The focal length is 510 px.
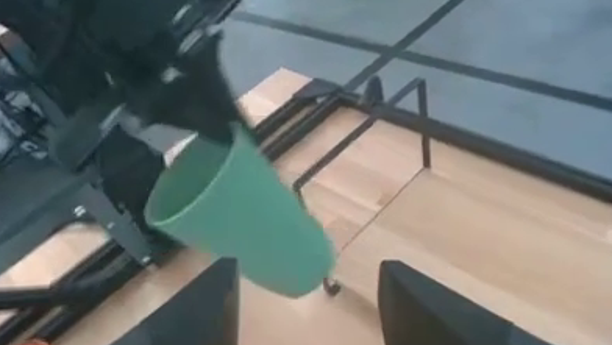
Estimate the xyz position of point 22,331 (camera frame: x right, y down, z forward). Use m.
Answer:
(-0.374, 0.210, 0.634)

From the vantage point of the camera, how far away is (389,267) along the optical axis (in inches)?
3.97

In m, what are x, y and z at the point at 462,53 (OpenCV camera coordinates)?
(0.734, -0.555, 2.466)

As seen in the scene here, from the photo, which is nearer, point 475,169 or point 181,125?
point 181,125

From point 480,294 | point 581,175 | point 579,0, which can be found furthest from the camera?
point 579,0

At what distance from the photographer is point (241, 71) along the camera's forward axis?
284.2cm

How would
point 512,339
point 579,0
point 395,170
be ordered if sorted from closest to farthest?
point 512,339 → point 395,170 → point 579,0

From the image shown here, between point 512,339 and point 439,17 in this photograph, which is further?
point 439,17

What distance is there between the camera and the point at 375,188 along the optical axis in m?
0.720

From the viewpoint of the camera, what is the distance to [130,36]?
30.5cm

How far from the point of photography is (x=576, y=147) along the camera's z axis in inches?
73.34

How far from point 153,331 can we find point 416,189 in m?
0.595

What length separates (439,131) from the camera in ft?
2.517

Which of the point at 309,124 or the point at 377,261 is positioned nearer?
the point at 377,261

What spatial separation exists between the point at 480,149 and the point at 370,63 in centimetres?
195.0

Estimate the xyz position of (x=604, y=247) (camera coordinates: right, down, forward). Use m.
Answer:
(0.304, 0.077, 0.531)

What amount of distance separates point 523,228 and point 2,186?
235.9 centimetres

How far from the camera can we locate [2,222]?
80.69 inches

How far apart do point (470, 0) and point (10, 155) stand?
2.539 meters

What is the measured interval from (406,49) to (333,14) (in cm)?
67.6

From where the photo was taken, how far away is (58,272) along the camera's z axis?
72.2 cm

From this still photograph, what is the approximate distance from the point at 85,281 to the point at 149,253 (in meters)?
0.092

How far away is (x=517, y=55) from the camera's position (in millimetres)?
2355
